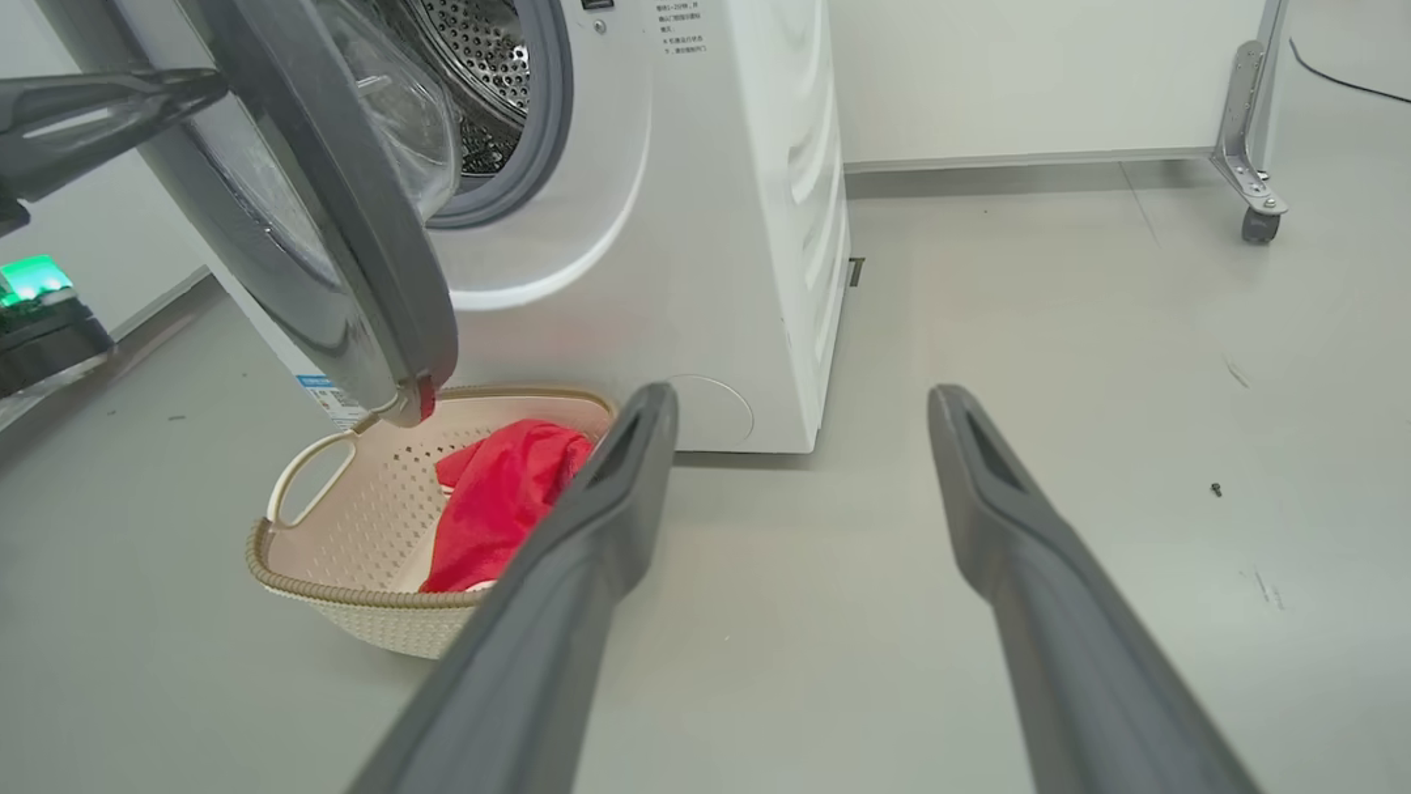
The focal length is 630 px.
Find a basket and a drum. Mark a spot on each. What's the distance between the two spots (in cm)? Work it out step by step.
Basket: pixel (372, 501), depth ≈ 61.0 cm
Drum: pixel (462, 18), depth ≈ 72.6 cm
Difference across the image ≈ 53.8 cm
Depth difference = 72.6 - 61.0 = 11.6 cm
Distance = sqrt(difference across the image^2 + depth difference^2) = sqrt(53.8^2 + 11.6^2) = 55.0 cm
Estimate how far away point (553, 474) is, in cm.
55.4
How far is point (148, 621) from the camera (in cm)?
63.6
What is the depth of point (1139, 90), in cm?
88.7
